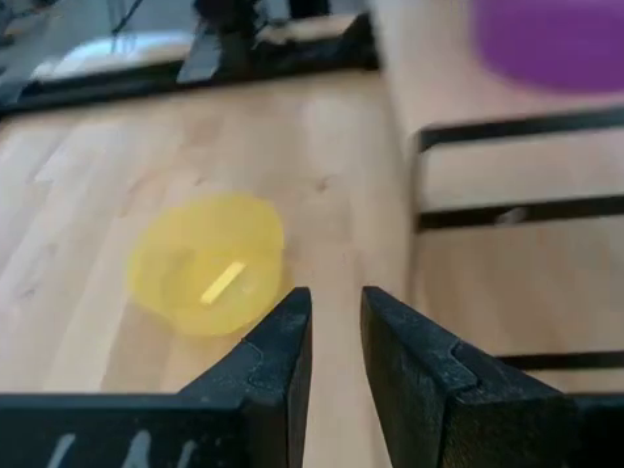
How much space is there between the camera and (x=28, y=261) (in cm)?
38.9

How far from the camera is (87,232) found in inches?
15.96

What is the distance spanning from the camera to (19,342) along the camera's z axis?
327 mm

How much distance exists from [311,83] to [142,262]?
33.4cm

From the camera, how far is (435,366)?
66 mm

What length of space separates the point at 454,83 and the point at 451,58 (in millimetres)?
27

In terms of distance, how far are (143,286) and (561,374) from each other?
11.21 inches

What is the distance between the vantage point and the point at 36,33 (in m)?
3.266

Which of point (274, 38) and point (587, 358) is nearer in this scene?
point (587, 358)

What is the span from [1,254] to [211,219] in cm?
22.7

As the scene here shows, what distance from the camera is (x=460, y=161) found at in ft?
0.594

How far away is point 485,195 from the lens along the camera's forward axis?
167mm

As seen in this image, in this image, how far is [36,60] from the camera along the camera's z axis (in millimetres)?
2899

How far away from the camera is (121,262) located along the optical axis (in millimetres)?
372

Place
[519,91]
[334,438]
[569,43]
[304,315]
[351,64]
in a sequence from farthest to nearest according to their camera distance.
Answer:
1. [351,64]
2. [334,438]
3. [519,91]
4. [569,43]
5. [304,315]

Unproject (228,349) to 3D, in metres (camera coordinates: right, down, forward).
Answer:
(-0.060, 0.083, 0.301)

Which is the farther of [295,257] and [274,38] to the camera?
[274,38]

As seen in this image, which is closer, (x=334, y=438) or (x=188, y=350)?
(x=334, y=438)

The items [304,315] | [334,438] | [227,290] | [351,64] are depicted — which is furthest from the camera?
[351,64]

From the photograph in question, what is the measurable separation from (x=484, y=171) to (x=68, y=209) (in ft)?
1.365

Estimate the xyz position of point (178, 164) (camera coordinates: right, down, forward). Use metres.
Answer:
(-0.146, -0.076, 0.462)

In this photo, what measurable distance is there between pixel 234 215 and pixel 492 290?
20.6 centimetres

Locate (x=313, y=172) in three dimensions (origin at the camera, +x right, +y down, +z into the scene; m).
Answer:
(0.002, -0.061, 0.422)
